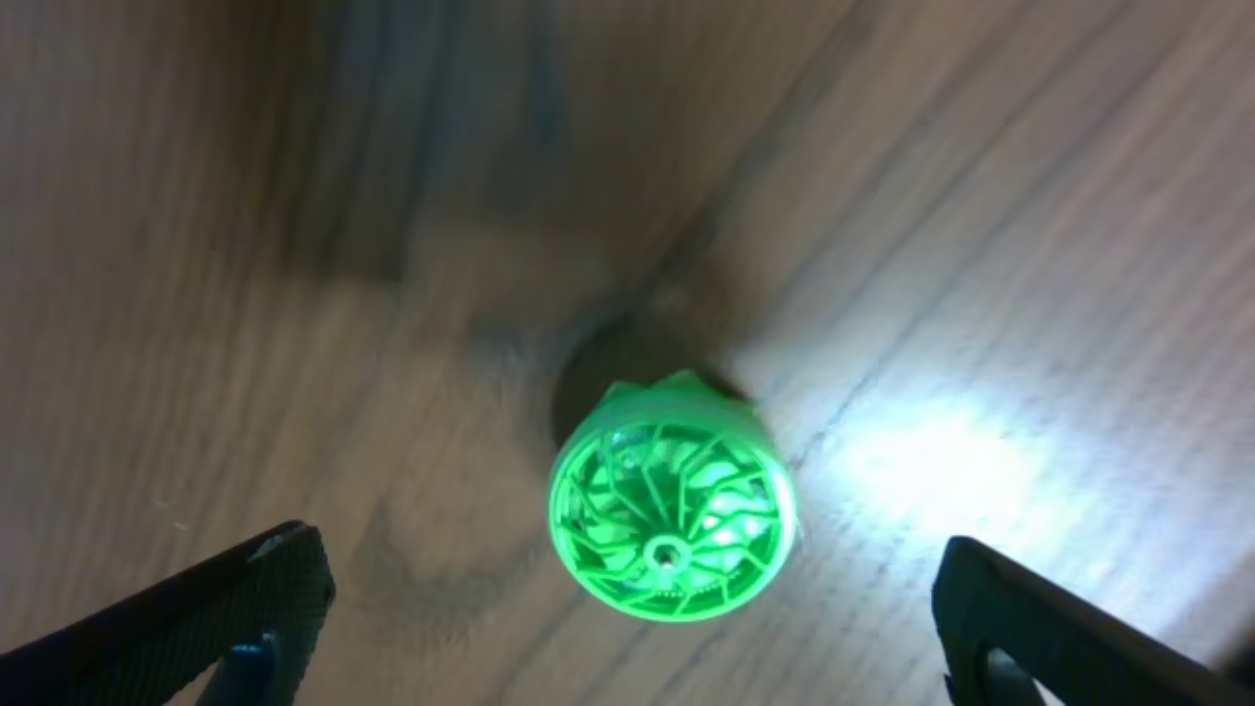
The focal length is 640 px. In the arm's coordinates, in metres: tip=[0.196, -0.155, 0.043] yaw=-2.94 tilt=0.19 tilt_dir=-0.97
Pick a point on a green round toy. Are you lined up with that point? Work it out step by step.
Green round toy: pixel (673, 503)
Spot straight below the gripper: (633, 490)
Error right in the image ≈ 0.008 m
Error up in the image ≈ -0.003 m
Image right, in the arm's axes = (cos(yaw), sin(yaw)) = (cos(-2.94), sin(-2.94)) = (-0.980, -0.200)
Image up, in the arm's axes = (-sin(yaw), cos(yaw)) = (0.200, -0.980)
Move = error right · image right + error up · image up = 0.008 · (-0.980, -0.200) + (-0.003) · (0.200, -0.980) = (-0.008, 0.001) m
Target = tip + move = (0.196, -0.155) + (-0.008, 0.001) = (0.188, -0.154) m
Length of the move = √((-0.008)² + 0.001²) = 0.008 m
Lined up (within 0.02 m)? 0.008 < 0.02, so yes
